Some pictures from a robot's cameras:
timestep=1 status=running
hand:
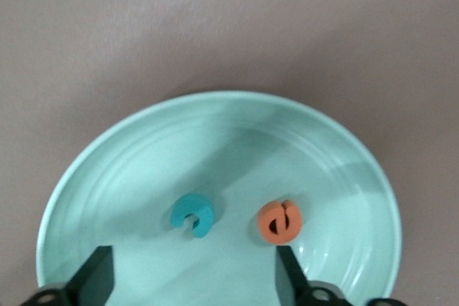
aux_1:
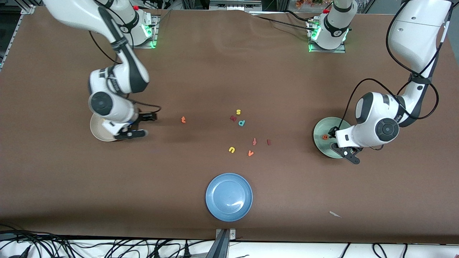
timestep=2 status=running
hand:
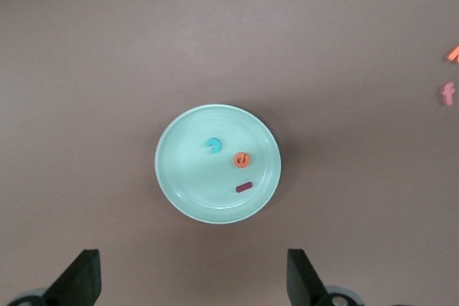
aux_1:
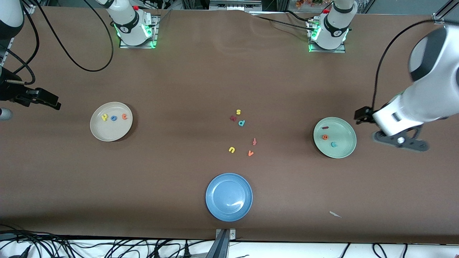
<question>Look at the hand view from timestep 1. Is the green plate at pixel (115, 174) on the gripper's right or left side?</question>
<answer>I'd say left.</answer>
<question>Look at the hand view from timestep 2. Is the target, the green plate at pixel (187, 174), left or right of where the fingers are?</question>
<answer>That's left.</answer>
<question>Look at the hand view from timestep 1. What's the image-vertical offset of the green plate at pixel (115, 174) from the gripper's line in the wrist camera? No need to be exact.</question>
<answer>I'd say 41 mm up.</answer>
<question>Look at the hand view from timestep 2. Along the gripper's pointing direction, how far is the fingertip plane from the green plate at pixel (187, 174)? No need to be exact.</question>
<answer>It's 358 mm.</answer>
